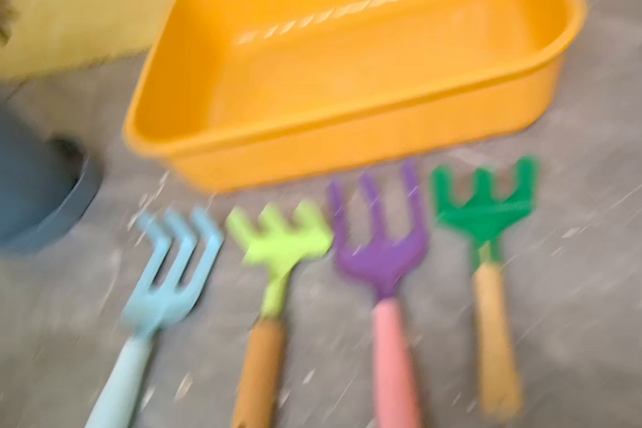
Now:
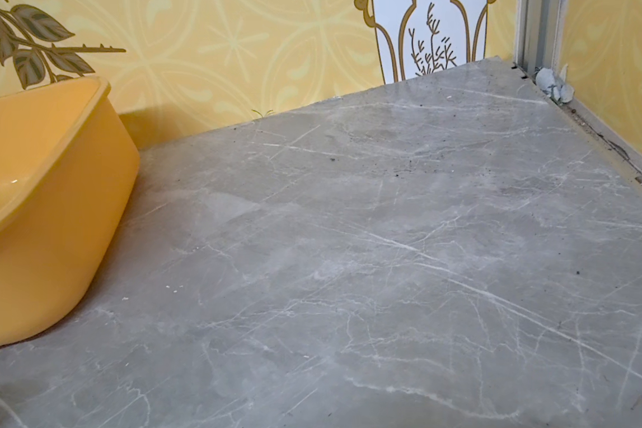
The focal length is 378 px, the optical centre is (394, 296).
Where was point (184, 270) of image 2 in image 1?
[622, 87]
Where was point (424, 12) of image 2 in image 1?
out of view
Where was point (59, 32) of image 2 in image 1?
out of view
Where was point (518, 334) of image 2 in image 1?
out of view
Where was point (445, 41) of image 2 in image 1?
out of view
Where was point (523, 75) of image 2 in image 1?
out of view
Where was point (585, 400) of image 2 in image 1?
out of view
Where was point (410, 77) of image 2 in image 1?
out of view
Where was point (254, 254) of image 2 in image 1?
out of view
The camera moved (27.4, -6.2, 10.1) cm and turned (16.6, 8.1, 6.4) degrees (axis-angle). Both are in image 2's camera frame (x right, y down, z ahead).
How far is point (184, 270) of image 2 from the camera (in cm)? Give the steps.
Same point in image 1: (622, 87)
Lens distortion: small, but non-square pixels can throw off triangulation
Depth ≈ 26.8 cm
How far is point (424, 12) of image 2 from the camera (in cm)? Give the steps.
Same point in image 1: out of view, so can't triangulate
Depth ≈ 39.4 cm
